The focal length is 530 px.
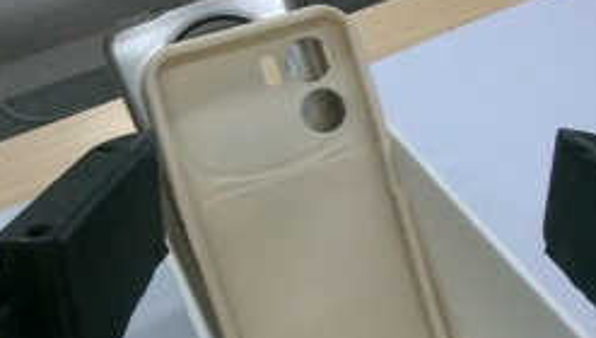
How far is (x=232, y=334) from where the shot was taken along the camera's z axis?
197 millimetres

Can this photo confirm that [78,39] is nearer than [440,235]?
No

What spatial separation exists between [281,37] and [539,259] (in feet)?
0.583

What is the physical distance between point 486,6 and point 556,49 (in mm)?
111

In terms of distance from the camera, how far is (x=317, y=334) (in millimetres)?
210

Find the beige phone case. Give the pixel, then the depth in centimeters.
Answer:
[310, 218], 20.6 centimeters

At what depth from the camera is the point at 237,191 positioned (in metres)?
0.201

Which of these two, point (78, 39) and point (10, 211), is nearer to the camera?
point (10, 211)

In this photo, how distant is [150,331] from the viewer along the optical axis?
26.3 cm

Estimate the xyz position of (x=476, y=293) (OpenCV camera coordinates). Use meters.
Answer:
(0.063, 0.044, 0.187)

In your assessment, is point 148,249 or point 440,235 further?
point 440,235

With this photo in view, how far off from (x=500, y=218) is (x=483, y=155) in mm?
48

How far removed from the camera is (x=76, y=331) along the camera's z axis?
70 mm

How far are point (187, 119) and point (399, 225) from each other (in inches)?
3.68

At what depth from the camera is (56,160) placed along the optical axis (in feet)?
1.259

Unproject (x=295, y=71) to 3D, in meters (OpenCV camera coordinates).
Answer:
(-0.001, -0.038, 0.202)

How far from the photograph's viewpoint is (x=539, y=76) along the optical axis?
0.368 meters

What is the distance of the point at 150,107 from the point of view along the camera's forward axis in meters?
0.187
